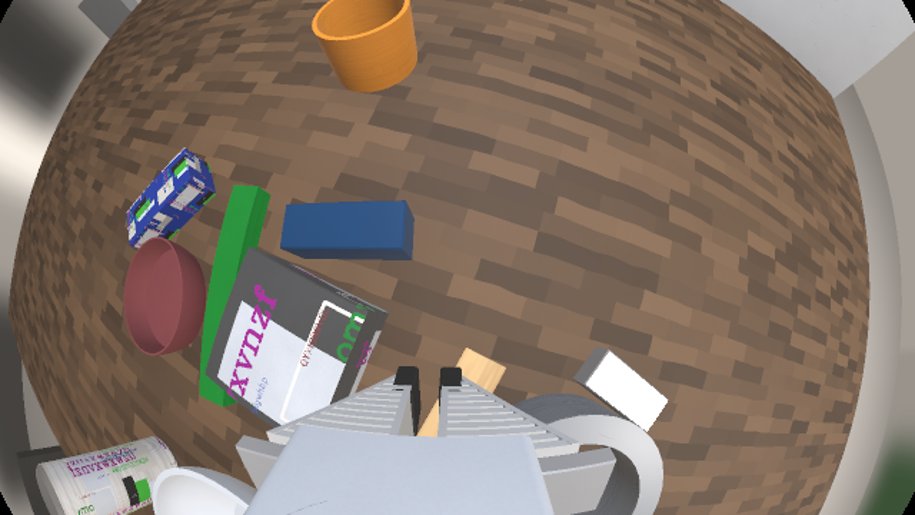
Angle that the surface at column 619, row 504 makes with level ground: 90 degrees
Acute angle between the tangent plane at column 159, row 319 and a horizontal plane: 0 degrees
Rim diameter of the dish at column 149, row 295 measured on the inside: 8.6 centimeters
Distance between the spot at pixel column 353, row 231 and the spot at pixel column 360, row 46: 12.0 centimeters
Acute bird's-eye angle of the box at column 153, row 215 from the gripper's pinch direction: 33 degrees
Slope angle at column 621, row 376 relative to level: 0 degrees
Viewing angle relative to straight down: 11 degrees
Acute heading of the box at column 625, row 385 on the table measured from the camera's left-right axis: 39 degrees
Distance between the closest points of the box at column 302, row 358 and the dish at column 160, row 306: 4.9 centimeters
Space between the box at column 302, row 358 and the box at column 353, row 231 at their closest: 0.6 centimeters
